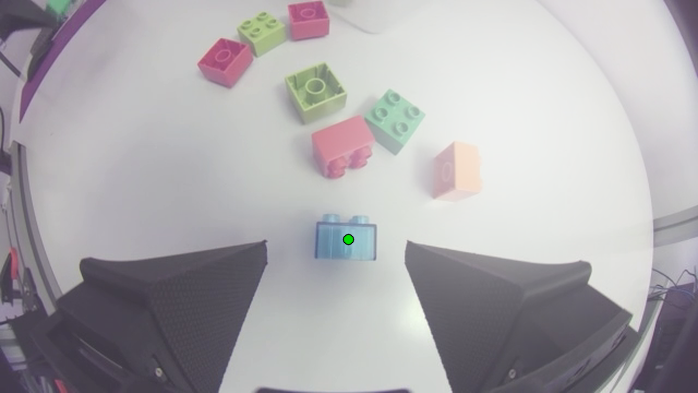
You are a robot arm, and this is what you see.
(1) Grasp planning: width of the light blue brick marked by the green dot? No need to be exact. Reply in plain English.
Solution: 19 mm
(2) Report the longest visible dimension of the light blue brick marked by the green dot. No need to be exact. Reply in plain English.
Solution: That's around 31 mm.
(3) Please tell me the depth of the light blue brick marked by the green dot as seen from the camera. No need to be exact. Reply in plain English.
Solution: About 125 mm from the camera.
